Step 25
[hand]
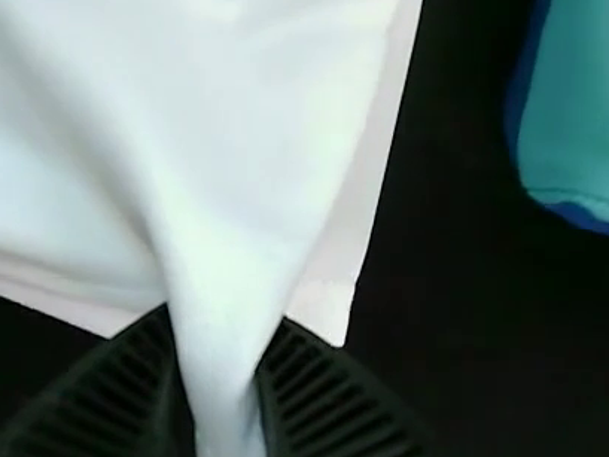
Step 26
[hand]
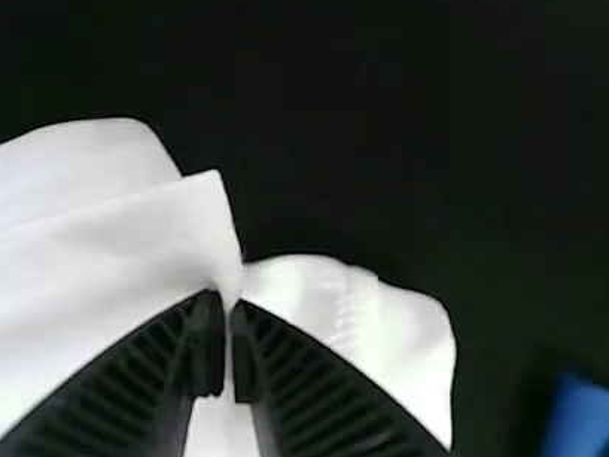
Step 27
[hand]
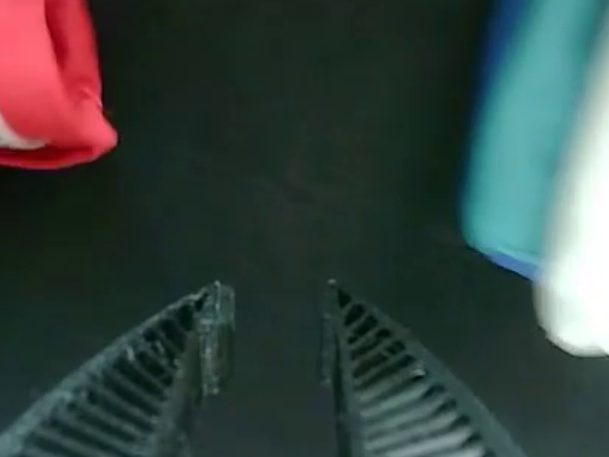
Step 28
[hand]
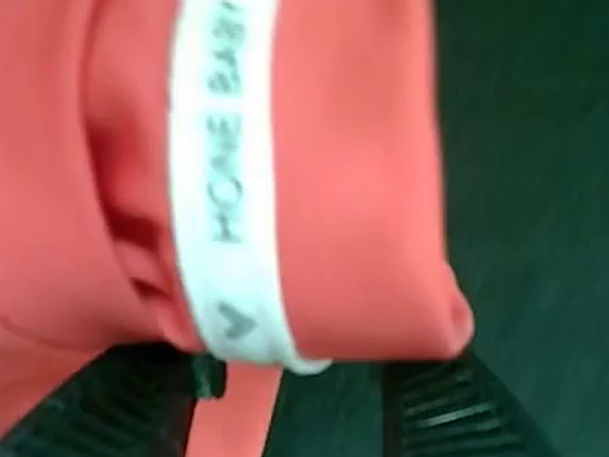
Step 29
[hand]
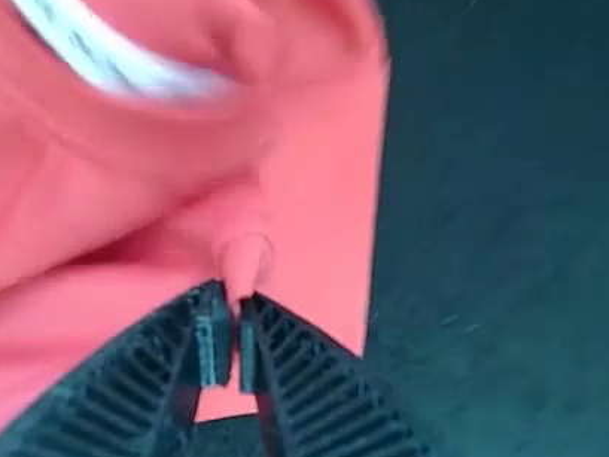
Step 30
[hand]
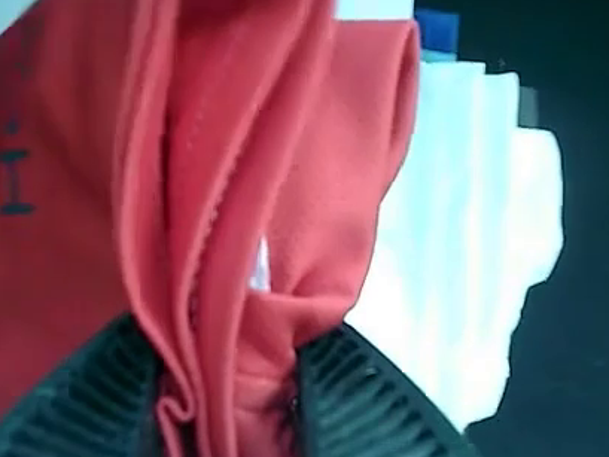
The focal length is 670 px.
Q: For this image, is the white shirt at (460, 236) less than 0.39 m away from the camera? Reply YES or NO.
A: YES
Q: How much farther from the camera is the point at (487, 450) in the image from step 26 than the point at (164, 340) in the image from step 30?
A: 0.091 m
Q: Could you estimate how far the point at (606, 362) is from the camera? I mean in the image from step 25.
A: 0.198 m
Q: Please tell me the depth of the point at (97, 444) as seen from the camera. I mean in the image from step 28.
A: 0.089 m
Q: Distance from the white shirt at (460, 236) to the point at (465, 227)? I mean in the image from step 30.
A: 0.005 m
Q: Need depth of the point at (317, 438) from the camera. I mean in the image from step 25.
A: 0.095 m
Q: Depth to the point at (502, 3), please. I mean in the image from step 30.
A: 0.347 m
